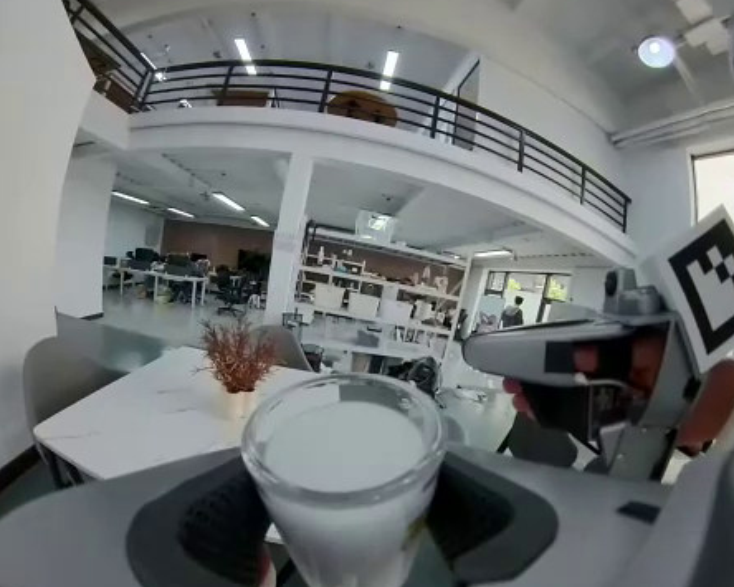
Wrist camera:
Checking: how far is the mezzanine railing at (376, 86) from my camera right now?
280 centimeters
Which has more distance from the camera: the surface at (336, 331) or the surface at (354, 143)?
The surface at (336, 331)
Could you estimate how far the surface at (551, 361) is from the camera?
12 centimeters
distance from camera to the surface at (295, 219)?
250 centimeters
depth of the surface at (508, 357)
14 centimeters
